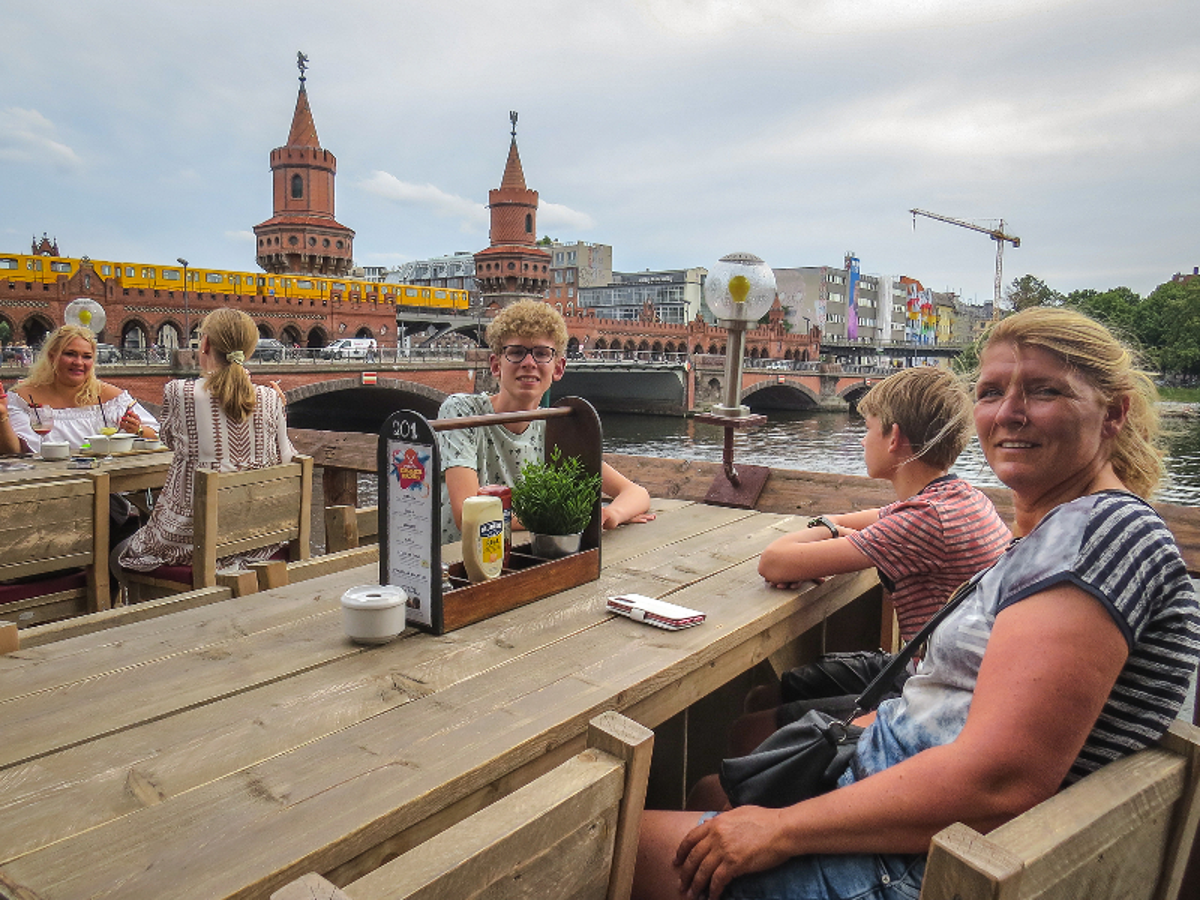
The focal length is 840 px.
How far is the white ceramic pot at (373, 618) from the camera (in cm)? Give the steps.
Edge pixels: (341, 609), (406, 609)
True span ≈ 10.3 cm
Span in the image = 406 - 341 = 65 px
Distance = focal length * true span / span in the image = 840 * 10.3 / 65 = 133.1 cm
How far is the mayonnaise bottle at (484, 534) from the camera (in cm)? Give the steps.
Edge pixels: (481, 495), (481, 581)
True span ≈ 15.2 cm
Span in the image = 581 - 495 = 86 px
Distance = focal length * true span / span in the image = 840 * 15.2 / 86 = 148.5 cm
